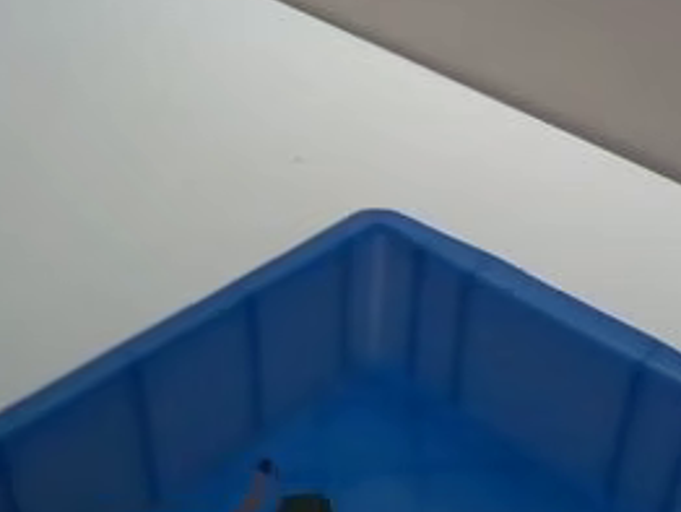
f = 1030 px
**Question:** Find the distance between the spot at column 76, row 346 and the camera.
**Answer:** about 45.2 centimetres

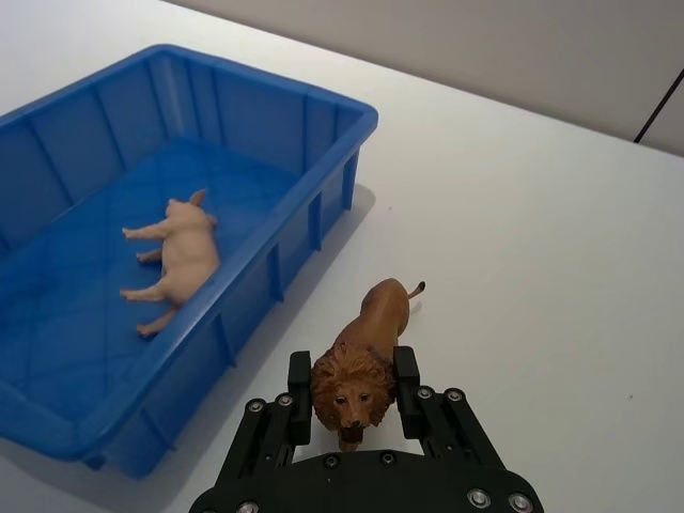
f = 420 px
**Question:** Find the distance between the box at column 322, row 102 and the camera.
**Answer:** about 27.5 centimetres

